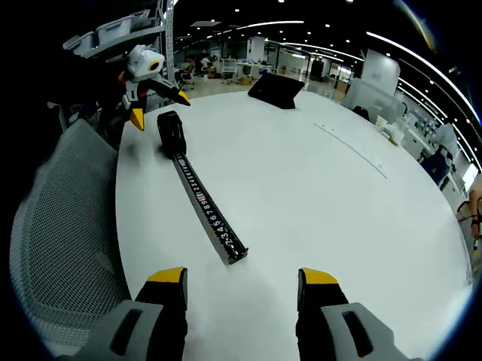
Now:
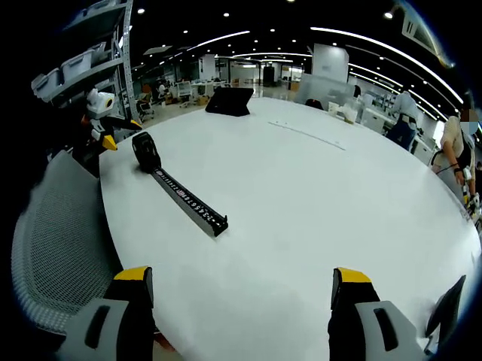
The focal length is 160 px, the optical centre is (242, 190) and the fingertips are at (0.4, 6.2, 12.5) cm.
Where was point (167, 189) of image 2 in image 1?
[187, 185]
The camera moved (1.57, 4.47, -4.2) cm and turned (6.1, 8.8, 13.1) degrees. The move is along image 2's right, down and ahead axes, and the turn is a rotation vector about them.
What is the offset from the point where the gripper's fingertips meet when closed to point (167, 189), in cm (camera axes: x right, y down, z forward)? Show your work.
In image 1: (187, 185)
Lens distortion: small
With the camera's turn undone = (187, 185) rotated by (-6.1, -8.8, -13.1) degrees = (160, 219)
Parallax in y = 219 − 189 = 30 px
Pixels from centre = 219 − 190 = 29 px
Depth = (focal length × move down − pixels from centre × move ahead) / parallax = (160 × 4.47 − 29 × (-4.2)) / 30 = (715.2 − (-121.8)) / 30 = 837 / 30 = 27.9 cm
Right of the camera ≈ -14.1 cm
Down from the camera ≈ -0.2 cm
Offset = (right, down, depth) − fingertips = (-14.1, -0.2, 27.9) − (0.4, 6.2, 12.5) = (-14.5, -6.4, 15.4) cm
Between the fingers? no
